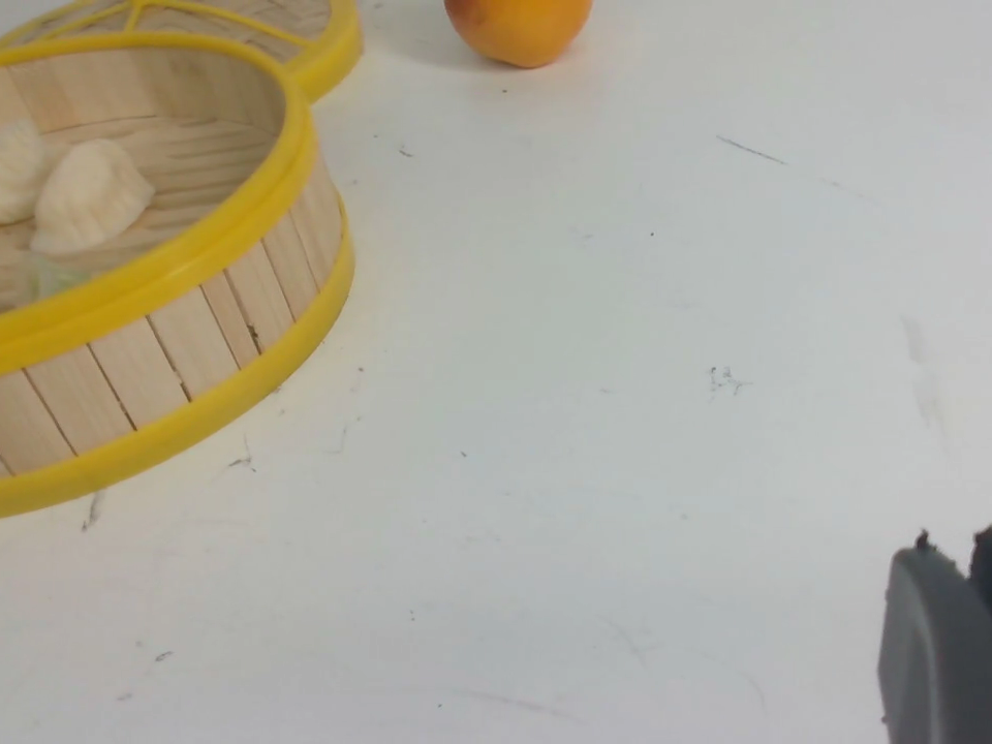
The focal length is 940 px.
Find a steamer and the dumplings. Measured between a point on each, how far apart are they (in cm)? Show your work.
Steamer: at (112, 363), depth ≈ 28.5 cm
Dumplings: at (89, 193), depth ≈ 35.7 cm
Difference in the image plane ≈ 8.0 cm
Depth difference = 35.7 - 28.5 = 7.2 cm
Distance = √(difference in the image plane² + depth difference²) = √(8.0² + 7.2²) = 10.8 cm
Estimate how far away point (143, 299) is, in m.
0.282
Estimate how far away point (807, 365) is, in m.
0.317
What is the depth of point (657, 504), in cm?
28.0
